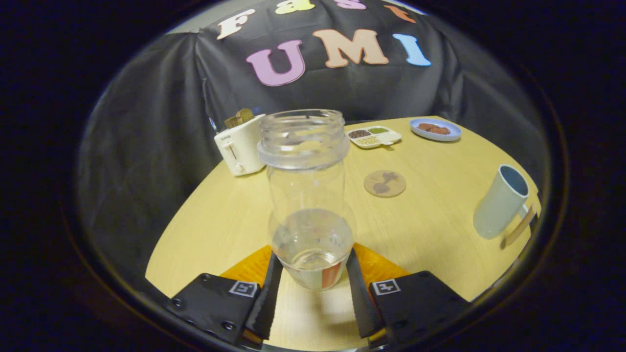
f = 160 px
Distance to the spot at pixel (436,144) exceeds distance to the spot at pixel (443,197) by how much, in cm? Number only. 16.5
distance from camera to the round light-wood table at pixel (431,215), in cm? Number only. 20.4
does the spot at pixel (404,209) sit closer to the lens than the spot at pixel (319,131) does no
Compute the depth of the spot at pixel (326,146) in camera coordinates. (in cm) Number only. 6.7
